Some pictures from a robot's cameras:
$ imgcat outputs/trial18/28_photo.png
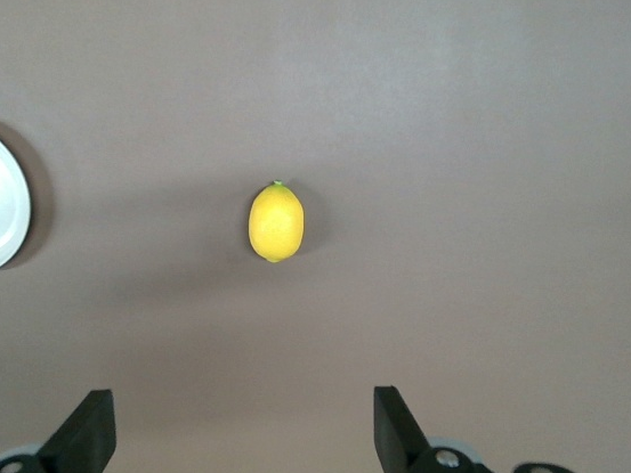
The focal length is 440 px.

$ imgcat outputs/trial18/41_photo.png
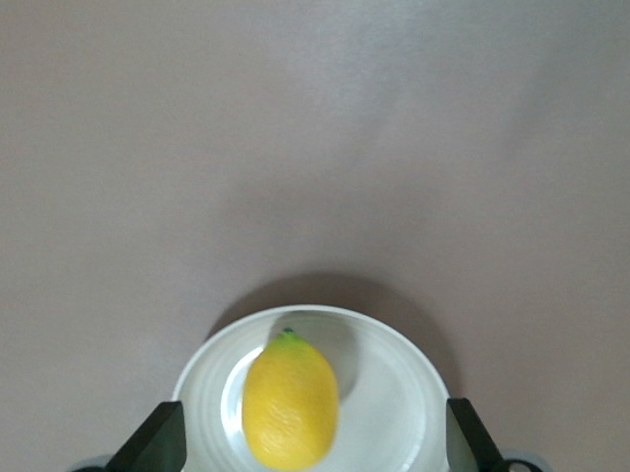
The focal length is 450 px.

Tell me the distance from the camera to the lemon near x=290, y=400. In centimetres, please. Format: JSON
{"answer_cm": 26.5}
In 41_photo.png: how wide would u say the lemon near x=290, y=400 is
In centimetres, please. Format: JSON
{"answer_cm": 6.0}
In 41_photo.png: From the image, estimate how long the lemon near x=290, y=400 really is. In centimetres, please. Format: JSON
{"answer_cm": 8.5}
